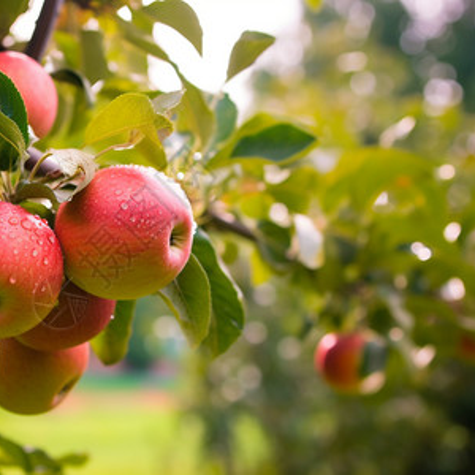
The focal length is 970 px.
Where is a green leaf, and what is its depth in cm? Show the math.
Location: (220, 298)
Edges: (200, 228), (228, 347)
Apparent size = √((228 - 200)² + (347 - 228)²) = 122 px
Physical size ≈ 7.3 cm
Distance = focal length · physical size / apparent size = 970 · 7.3 / 122 = 58.0 cm
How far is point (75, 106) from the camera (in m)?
0.71
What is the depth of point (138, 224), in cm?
46.0
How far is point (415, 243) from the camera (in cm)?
85.7
